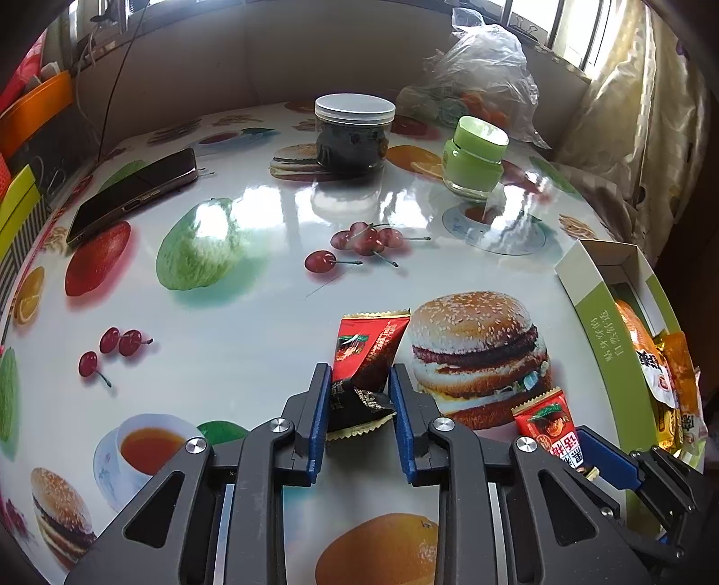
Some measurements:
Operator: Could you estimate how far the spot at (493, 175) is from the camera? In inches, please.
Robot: About 8.1in.
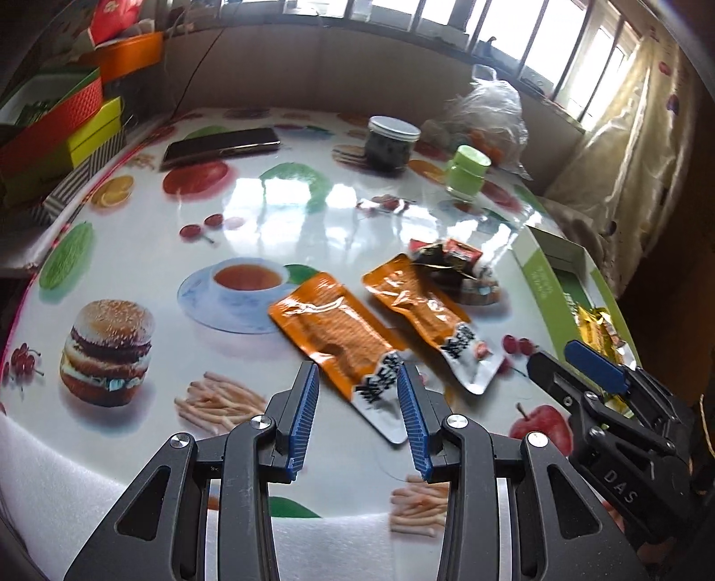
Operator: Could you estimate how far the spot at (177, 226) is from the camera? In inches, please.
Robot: About 8.2in.
